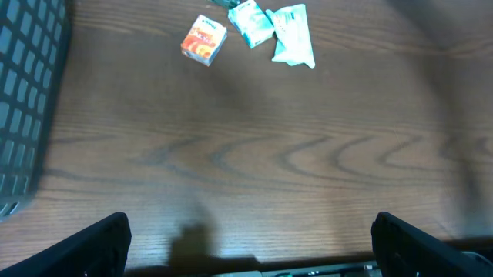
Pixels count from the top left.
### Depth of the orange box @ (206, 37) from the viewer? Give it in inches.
16.5

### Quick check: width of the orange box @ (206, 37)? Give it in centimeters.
5.7

